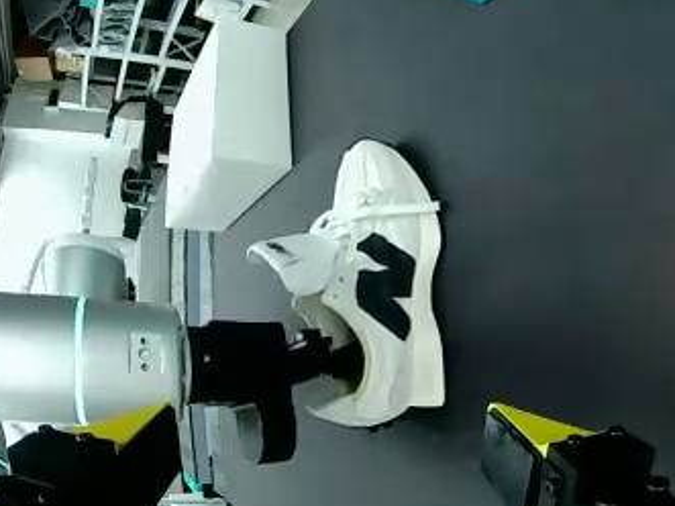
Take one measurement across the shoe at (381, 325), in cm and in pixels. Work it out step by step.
Physical size ≈ 21.2 cm
Edge pixels: (332, 202), (414, 404)
Size in the image = sqrt((414 - 332)^2 + (404 - 202)^2) = 218 px
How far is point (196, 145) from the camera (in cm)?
70.6
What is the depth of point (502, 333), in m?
0.338
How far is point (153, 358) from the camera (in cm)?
26.7
